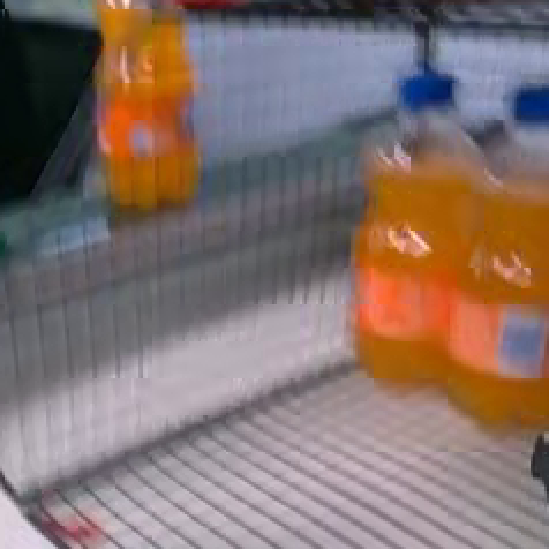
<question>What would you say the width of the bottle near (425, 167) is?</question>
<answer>56mm.</answer>
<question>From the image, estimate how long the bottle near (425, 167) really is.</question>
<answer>154mm.</answer>
